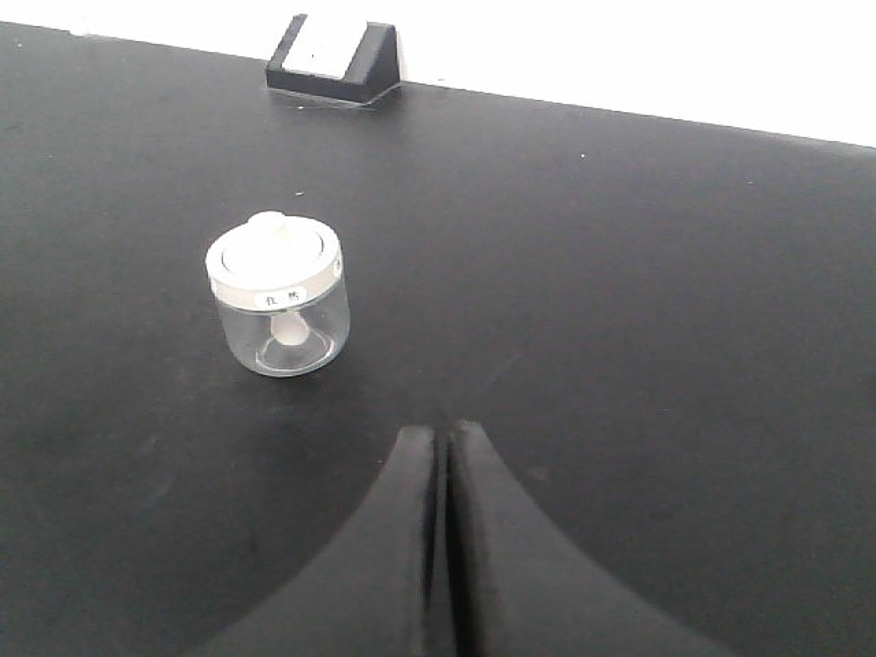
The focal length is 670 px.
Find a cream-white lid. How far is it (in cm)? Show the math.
Position in the image: (278, 260)
Edges: (209, 273), (339, 247)
Span in pixels = √((339 - 209)² + (273 - 247)²) = 133 px
Real span ≈ 7.7 cm
Depth = focal length · real span / span in pixels = 670 · 7.7 / 133 = 38.8 cm
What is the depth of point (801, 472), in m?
0.377
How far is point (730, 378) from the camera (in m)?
0.435
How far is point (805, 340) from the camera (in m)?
0.463
